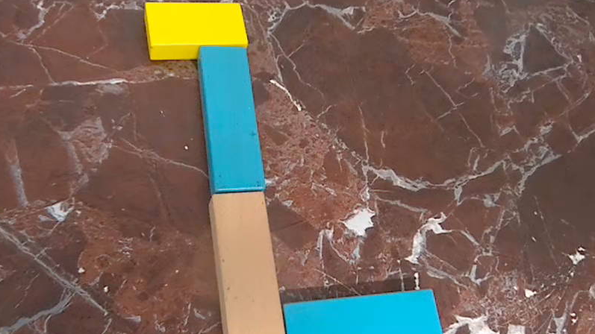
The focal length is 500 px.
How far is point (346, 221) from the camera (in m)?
0.308
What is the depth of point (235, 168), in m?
0.284
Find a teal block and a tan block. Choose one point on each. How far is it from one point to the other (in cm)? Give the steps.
Teal block: at (229, 109), depth ≈ 29.6 cm
Tan block: at (254, 332), depth ≈ 25.6 cm
Difference in the image plane ≈ 11.4 cm
Depth difference = 29.6 − 25.6 = 4.0 cm
Straight-line distance = √(difference in the image plane² + depth difference²) = √(11.4² + 4.0²) = 12.1 cm
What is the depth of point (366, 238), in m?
0.307
